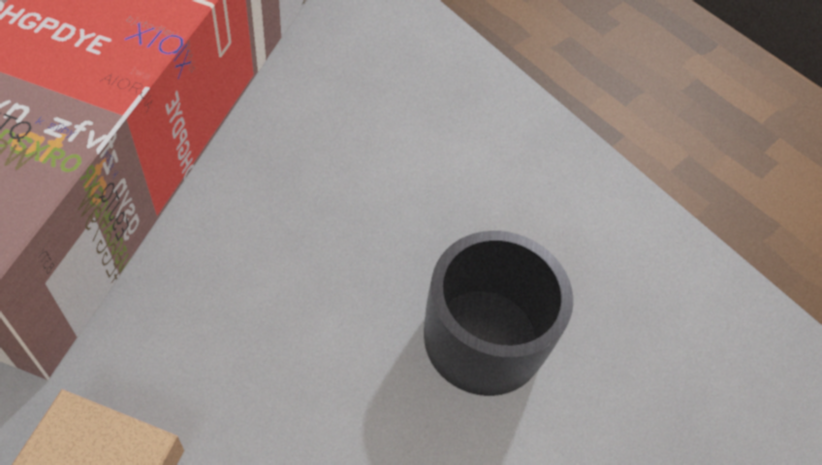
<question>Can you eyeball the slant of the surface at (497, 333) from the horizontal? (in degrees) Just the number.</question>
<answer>0</answer>
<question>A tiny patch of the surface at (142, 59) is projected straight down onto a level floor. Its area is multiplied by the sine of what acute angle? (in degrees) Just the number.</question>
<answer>90</answer>
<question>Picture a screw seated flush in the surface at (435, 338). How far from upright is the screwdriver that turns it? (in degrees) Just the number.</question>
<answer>88</answer>
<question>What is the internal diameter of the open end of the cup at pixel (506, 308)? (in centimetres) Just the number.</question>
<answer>4.1</answer>
